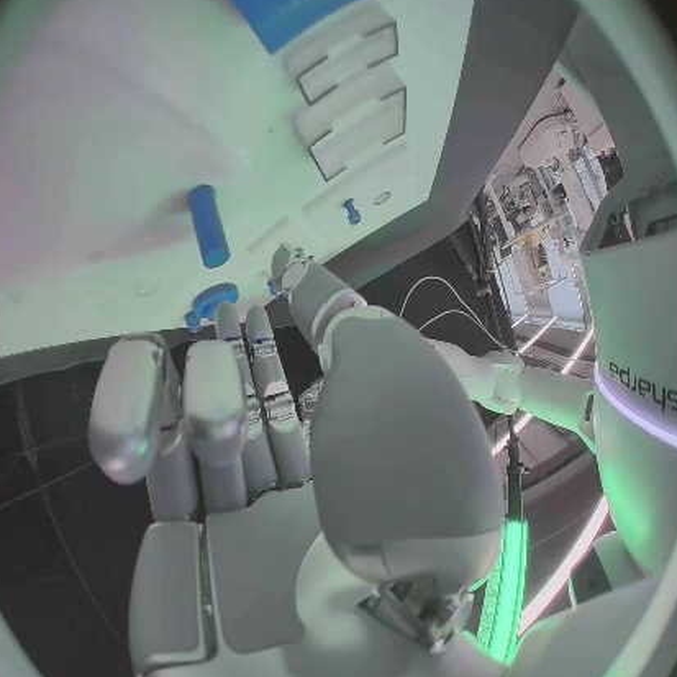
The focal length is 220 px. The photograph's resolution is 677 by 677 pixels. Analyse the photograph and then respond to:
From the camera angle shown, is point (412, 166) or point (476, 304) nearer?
point (412, 166)

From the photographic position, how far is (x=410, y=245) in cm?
55.6

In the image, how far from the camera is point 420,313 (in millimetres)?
740

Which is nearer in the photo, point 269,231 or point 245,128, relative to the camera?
point 245,128

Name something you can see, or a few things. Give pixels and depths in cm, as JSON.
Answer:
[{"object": "blue cylinder", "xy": [207, 223], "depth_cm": 10.5}]

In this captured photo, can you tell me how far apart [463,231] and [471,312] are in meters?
0.25

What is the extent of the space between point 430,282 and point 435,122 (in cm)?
61.4

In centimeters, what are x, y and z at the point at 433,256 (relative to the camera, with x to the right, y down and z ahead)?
(33.4, -23.1, 72.4)

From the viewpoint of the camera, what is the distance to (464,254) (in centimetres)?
70.8

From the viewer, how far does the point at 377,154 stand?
0.17 m

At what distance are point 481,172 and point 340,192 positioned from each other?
29.2 centimetres

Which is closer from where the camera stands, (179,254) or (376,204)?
(179,254)

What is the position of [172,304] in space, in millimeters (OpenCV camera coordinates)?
(-194, -35, 215)

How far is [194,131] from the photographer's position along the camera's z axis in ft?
0.27

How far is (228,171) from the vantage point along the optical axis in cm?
11.9

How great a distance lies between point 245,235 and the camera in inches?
7.46

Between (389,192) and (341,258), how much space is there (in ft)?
0.54

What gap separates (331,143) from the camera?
120 mm
